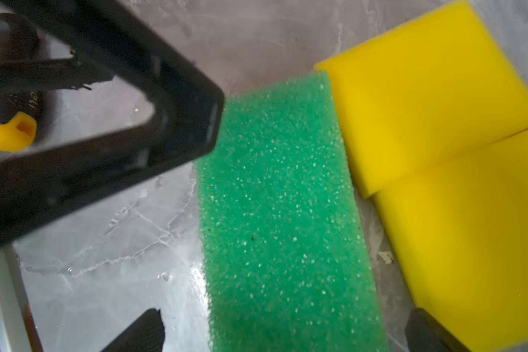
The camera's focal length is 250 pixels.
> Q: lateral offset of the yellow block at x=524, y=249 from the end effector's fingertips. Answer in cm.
Around 9.5 cm right.
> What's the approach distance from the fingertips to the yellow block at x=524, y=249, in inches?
Looks like 0.6 in.
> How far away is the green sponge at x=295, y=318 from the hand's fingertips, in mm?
Approximately 4 mm.
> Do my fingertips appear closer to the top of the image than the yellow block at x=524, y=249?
No.
